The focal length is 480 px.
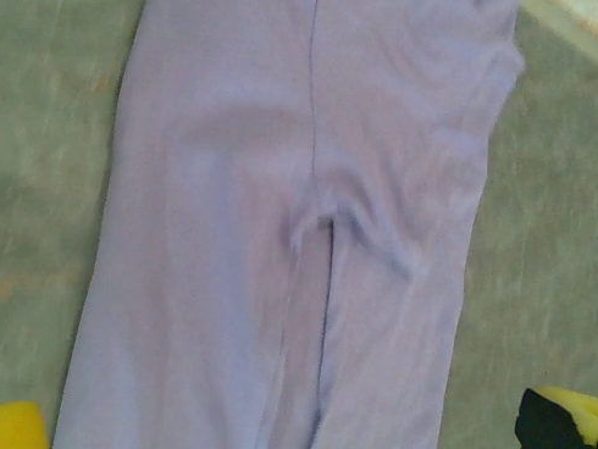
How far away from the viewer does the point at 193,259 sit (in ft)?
0.796

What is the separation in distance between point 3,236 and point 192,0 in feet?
0.463

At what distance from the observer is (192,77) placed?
23.6cm

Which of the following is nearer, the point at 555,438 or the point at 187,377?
the point at 555,438

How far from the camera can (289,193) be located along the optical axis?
0.891 feet

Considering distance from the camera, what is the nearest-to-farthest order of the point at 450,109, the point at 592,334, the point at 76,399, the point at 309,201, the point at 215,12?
the point at 76,399
the point at 215,12
the point at 309,201
the point at 450,109
the point at 592,334

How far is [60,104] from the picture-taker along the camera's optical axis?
0.205 meters

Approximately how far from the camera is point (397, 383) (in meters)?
0.327

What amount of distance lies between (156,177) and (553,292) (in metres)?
0.359

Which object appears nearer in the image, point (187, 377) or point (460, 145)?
point (187, 377)

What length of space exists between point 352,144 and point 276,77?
0.205ft

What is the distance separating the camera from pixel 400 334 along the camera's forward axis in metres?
0.326

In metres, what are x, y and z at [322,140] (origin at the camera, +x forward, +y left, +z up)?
(0.281, -0.014, 0.048)

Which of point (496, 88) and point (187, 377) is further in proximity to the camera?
point (496, 88)

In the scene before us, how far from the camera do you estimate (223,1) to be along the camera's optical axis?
0.243m

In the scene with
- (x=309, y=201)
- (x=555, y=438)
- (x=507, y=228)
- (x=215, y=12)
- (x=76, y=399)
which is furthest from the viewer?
(x=507, y=228)

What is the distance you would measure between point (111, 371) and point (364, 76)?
0.218 m

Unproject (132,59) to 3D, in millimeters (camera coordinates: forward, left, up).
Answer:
(220, 78, 77)

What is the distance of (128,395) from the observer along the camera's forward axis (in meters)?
0.228

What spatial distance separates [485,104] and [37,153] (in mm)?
298

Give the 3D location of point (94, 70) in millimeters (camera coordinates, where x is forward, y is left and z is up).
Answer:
(212, 92, 70)

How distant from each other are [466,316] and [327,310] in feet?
0.429

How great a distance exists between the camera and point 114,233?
0.723 ft
